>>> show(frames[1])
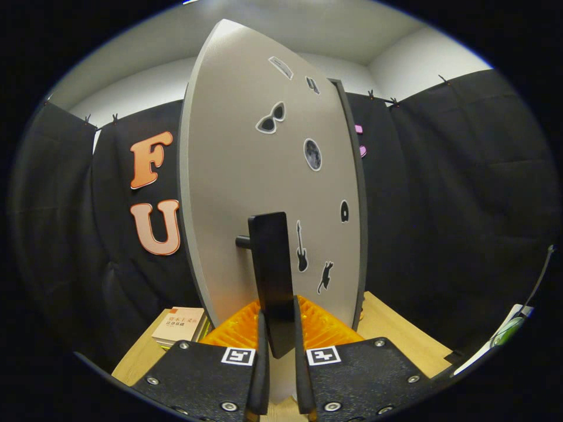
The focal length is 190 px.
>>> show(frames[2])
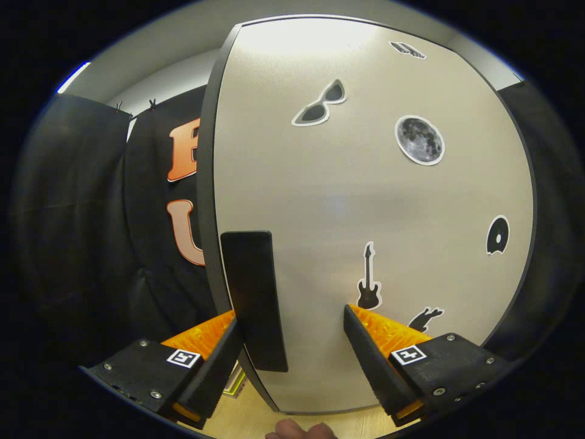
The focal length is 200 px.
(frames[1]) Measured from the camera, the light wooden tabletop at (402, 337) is 393 mm away.
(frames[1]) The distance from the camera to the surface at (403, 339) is 383 mm.
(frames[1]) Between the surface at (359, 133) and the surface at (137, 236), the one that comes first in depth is the surface at (137, 236).
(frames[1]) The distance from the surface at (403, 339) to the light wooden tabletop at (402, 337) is 10 mm.
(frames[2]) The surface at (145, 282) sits 778 mm from the camera.
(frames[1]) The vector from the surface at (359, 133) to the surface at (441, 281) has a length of 1115 mm.
